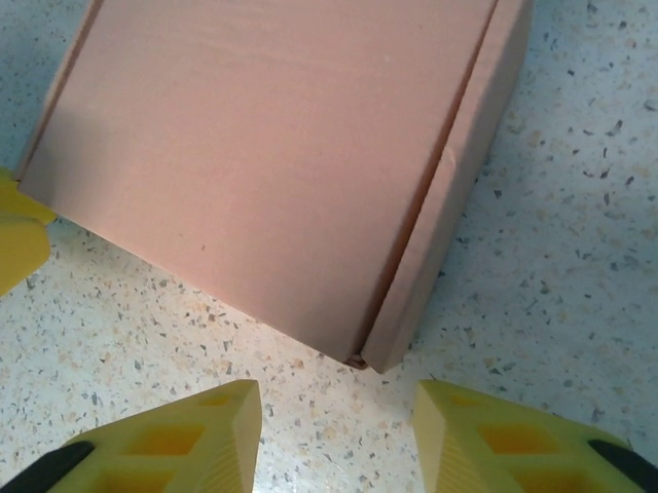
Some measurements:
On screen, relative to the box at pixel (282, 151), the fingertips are lower.
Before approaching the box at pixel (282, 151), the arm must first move 1.4 cm to the left and 4.8 cm up.
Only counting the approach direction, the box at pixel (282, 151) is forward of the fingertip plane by 4.0 cm.
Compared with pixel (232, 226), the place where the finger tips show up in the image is lower.
